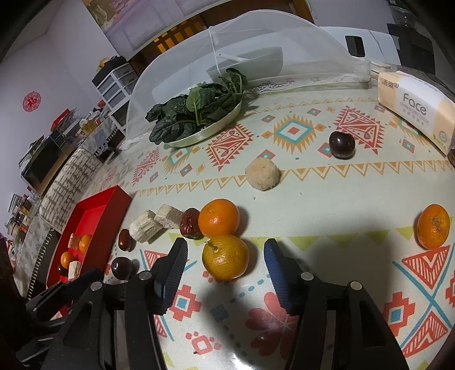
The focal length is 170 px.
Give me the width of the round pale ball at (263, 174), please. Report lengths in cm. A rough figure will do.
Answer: About 3 centimeters
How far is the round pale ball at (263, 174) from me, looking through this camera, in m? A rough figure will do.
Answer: About 0.15 meters
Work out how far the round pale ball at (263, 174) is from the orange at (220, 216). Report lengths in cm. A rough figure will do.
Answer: About 5 centimeters
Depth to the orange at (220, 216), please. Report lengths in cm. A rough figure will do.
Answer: About 13 centimeters
